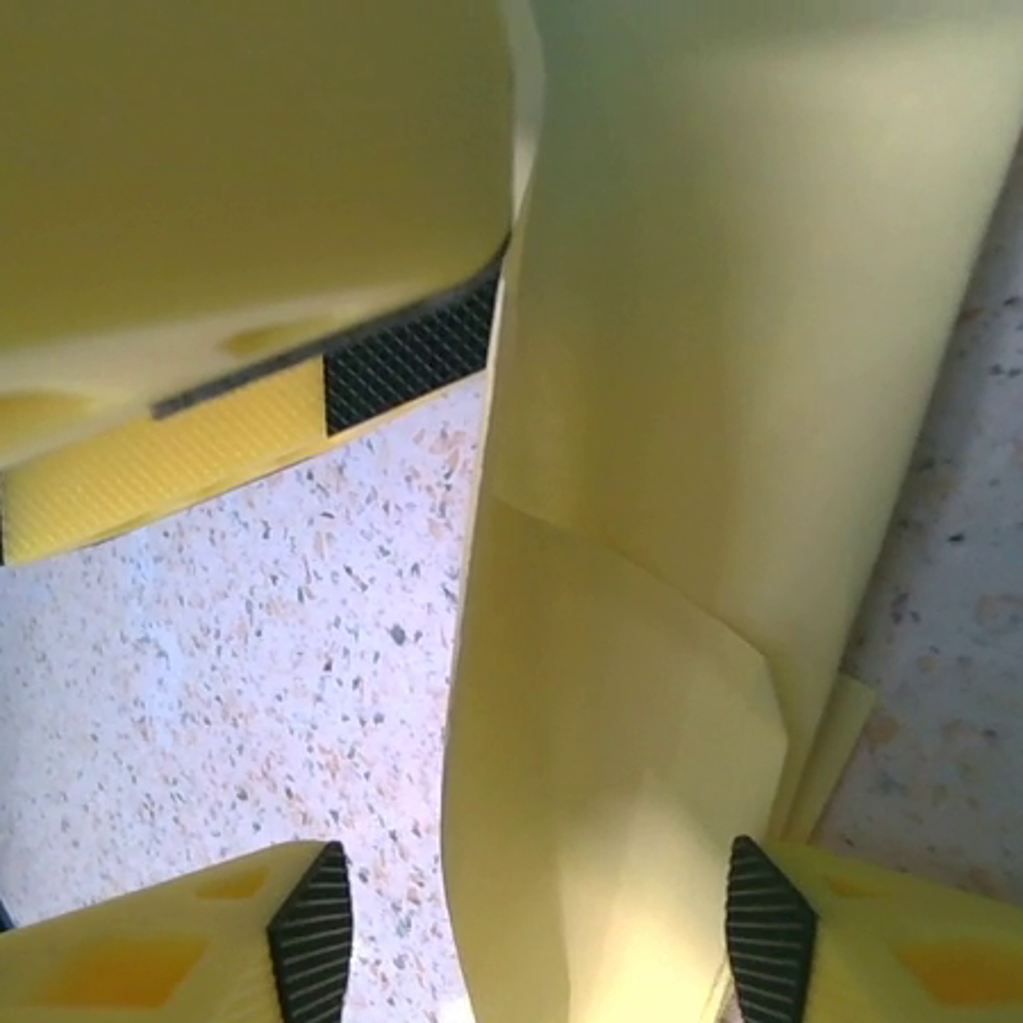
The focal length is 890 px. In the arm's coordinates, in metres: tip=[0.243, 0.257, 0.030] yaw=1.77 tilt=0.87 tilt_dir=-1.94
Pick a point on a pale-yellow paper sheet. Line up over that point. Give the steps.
Pale-yellow paper sheet: pixel (767, 176)
Where the gripper would land: (654, 837)
Offset right in the image ≈ 0.018 m
Offset up in the image ≈ 0.073 m
Image right, in the arm's axes = (cos(yaw), sin(yaw)) = (cos(1.77), sin(1.77)) = (-0.198, 0.980)
Image up, in the arm's axes = (-sin(yaw), cos(yaw)) = (-0.980, -0.198)
Move = offset right × image right + offset up × image up = 0.018 × (-0.198, 0.980) + 0.073 × (-0.980, -0.198) = (-0.075, 0.003) m
New position = tip + move = (0.243, 0.257) + (-0.075, 0.003) = (0.168, 0.260) m
Distance to move = √((-0.075)² + 0.003²) = 0.075 m
Already lined up (within 0.02 m)? 0.075 ≥ 0.02, so no
